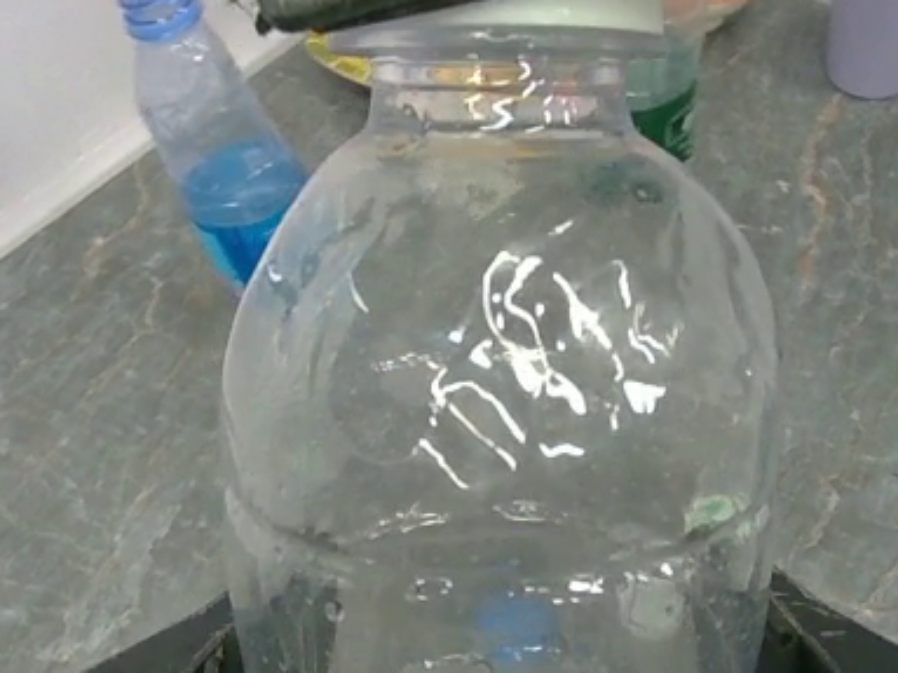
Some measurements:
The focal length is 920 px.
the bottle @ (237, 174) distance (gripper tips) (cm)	35
